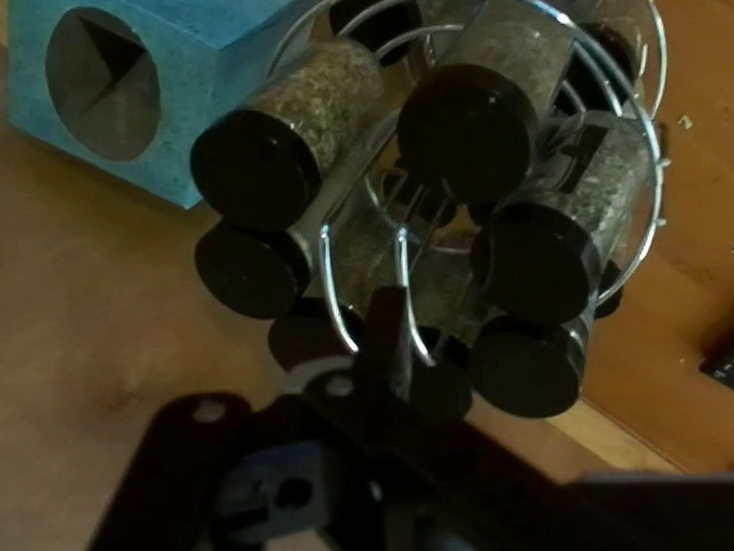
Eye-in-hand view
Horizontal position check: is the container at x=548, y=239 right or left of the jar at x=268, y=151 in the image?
right
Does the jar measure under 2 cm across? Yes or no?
no
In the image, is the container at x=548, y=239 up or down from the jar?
down
